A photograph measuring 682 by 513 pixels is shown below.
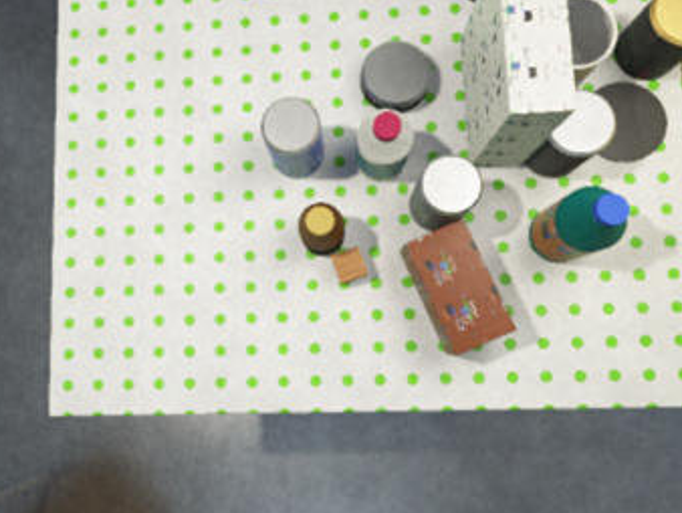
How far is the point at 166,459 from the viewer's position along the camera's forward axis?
5.386ft

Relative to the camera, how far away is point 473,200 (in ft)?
2.383

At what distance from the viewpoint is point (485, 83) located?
743mm

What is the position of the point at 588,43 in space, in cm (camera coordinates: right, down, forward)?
(29.1, -25.3, 83.7)

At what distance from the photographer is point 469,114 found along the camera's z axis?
2.749ft

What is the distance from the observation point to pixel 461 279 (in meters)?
0.762

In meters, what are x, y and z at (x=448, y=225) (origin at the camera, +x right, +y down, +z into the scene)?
(0.118, -0.035, 0.770)

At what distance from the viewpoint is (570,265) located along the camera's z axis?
841 mm

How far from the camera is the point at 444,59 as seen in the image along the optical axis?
871 millimetres

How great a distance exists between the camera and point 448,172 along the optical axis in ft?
2.395

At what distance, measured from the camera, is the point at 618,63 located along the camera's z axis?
2.824 ft
